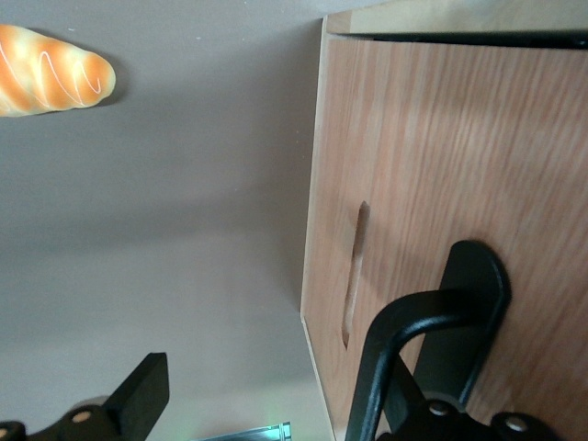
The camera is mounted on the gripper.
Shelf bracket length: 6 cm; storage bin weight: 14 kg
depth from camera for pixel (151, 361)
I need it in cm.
13.6 cm
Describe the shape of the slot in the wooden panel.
Long and narrow
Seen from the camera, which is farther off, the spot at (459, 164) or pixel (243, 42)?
pixel (243, 42)
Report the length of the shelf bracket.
6 cm
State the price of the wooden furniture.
Can't tell from the photo
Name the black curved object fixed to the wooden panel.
A handle
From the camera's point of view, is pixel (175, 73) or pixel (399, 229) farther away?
pixel (175, 73)
